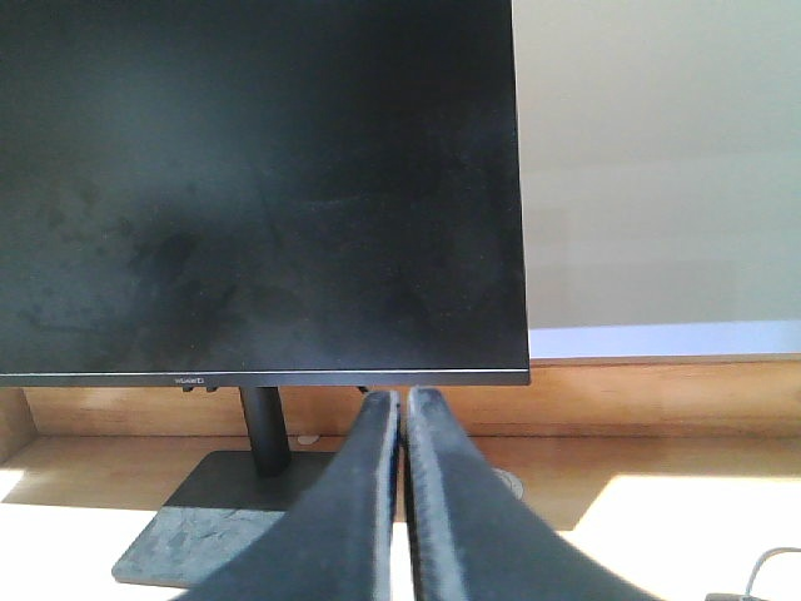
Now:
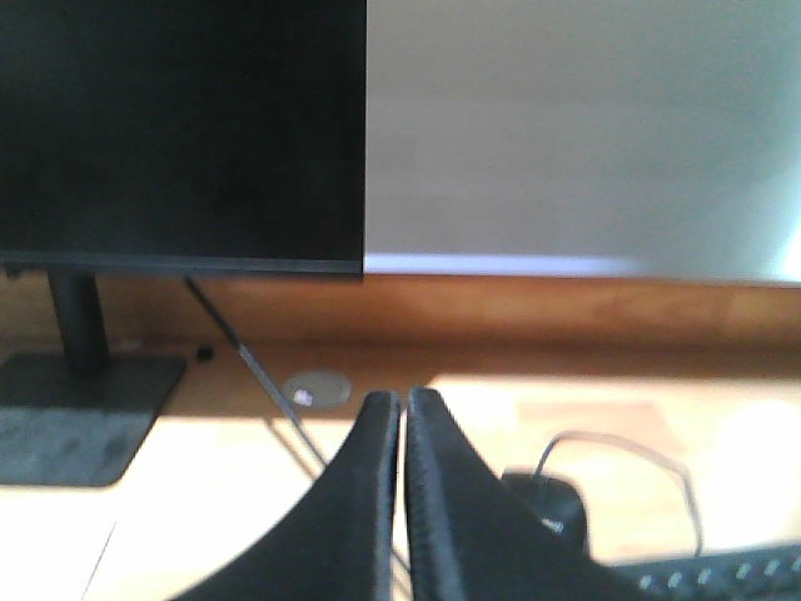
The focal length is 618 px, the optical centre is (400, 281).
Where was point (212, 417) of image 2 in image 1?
hidden
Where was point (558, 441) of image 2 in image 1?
[771, 553]
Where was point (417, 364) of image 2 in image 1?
[592, 463]
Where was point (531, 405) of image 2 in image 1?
[731, 510]
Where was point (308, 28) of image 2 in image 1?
[460, 148]
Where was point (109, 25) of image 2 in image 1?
[287, 168]
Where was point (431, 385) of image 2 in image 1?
[610, 485]
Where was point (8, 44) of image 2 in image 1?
[206, 193]
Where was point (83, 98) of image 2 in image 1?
[267, 231]
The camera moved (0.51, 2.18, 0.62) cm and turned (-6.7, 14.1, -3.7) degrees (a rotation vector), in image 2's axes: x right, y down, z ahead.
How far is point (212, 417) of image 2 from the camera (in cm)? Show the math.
In image 1: hidden, so can't triangulate
Estimated depth ≈ 54.9 cm
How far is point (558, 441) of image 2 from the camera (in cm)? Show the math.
In image 1: (771, 553)
Lens distortion: small
Corrected for the turn = (771, 553) rotated by (6.7, -14.1, 3.7) degrees = (564, 464)
Disparity in y = 464 - 441 = 23 px
Pixels from centre = 464 - 281 = 183 px
Depth = (focal length * move down - pixels from centre * move ahead) / disparity = (618 * 2.18 - 183 * 0.62) / 23 = (1347.24 - 113.46) / 23 = 1233.78 / 23 = 53.6 cm
